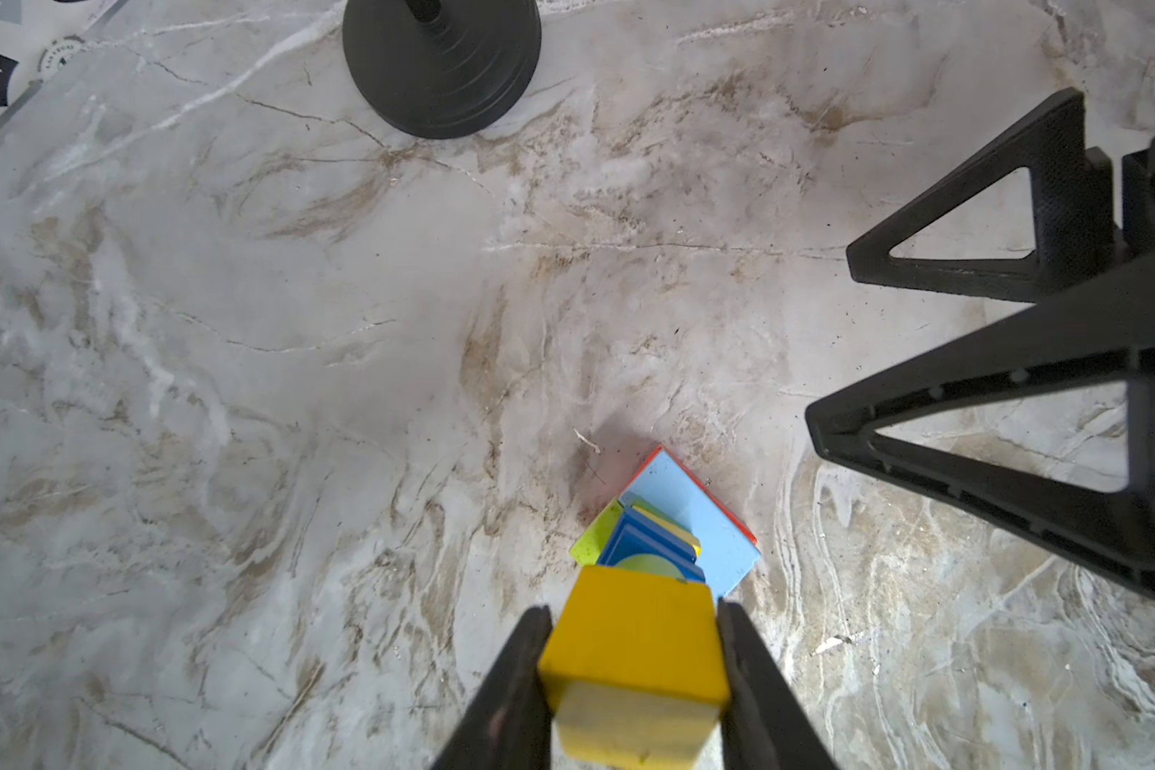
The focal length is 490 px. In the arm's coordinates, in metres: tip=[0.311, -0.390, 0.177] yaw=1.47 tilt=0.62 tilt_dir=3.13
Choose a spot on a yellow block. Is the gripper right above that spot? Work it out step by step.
Yellow block: at (632, 666)
Spot straight below the gripper: (637, 643)
Offset right in the image ≈ 0.001 m
Offset up in the image ≈ 0.003 m
Image right, in the arm's axes = (cos(yaw), sin(yaw)) = (cos(1.47), sin(1.47)) = (0.101, 0.995)
Image up, in the arm's axes = (-sin(yaw), cos(yaw)) = (-0.995, 0.101)
Move = offset right · image right + offset up · image up = 0.001 · (0.101, 0.995) + 0.003 · (-0.995, 0.101) = (-0.003, 0.001) m
Target = tip + move = (0.311, -0.390) + (-0.003, 0.001) = (0.308, -0.389) m
Length of the move = √((-0.003)² + 0.001²) = 0.003 m
Lined up (within 0.02 m)? 0.003 < 0.02, so yes
